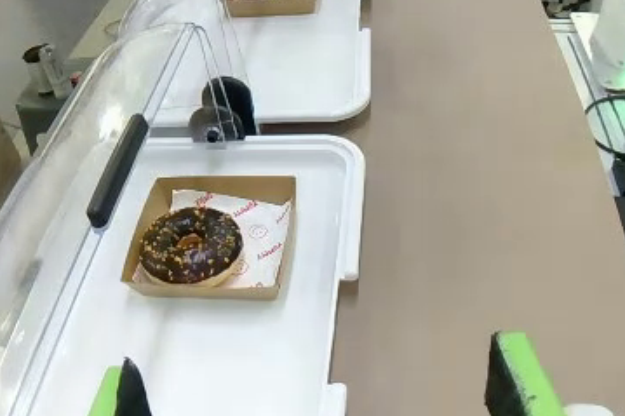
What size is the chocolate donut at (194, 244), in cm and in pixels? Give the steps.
True size ≈ 9.0 cm
Edge pixels: (142, 243), (241, 249)
Size in the image = sqrt((241 - 142)^2 + (249 - 243)^2) = 99 px
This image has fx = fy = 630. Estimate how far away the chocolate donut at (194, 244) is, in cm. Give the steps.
Distance = focal length * true size / size in the image = 630 * 9.0 / 99 = 57.3 cm
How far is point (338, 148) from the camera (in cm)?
62.6
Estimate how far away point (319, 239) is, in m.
0.568
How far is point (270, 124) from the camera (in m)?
0.696
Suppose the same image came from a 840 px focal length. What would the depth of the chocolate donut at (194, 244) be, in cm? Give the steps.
Distance = focal length * true size / size in the image = 840 * 9.0 / 99 = 76.4 cm
